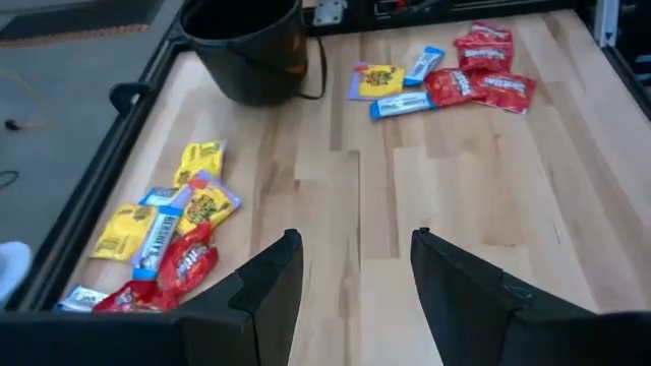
Sweeping the red candy packet near [507, 87] closer to the yellow packet near [125, 233]: fingers go on which side of the red candy packet near [507, 87], left or right, in the camera view? right
If I poke the right side of the yellow packet near [125, 233], as seen in the image, does it move closer to the red candy packet near [507, 87]? no
